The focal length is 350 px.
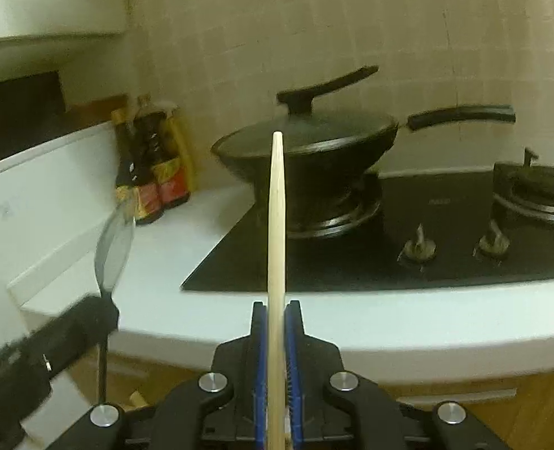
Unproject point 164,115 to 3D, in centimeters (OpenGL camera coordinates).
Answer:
(-28.2, 27.7, -80.9)

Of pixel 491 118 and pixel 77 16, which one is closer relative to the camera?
pixel 491 118

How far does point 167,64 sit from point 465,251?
2.805ft

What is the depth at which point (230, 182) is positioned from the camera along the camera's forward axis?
952 mm

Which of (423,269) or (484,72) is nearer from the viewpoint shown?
(423,269)

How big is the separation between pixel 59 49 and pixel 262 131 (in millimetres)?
680

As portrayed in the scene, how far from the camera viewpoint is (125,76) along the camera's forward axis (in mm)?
878

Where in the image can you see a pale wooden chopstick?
(276, 215)

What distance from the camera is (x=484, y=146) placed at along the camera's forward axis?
0.723 m

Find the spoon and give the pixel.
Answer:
(116, 249)

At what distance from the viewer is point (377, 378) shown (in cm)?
31.7

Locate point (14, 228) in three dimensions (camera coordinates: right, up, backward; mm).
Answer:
(-494, -4, -516)

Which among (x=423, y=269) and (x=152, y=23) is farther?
(x=152, y=23)

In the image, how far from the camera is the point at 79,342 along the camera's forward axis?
11.6 centimetres

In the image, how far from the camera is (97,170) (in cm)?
73.6

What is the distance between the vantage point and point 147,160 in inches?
30.69

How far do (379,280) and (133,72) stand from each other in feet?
2.869

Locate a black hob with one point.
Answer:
(505,237)

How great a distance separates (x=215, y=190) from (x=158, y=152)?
0.649 feet

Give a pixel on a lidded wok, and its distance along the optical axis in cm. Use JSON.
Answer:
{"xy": [308, 146], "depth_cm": 44.9}

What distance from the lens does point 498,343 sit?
262 millimetres
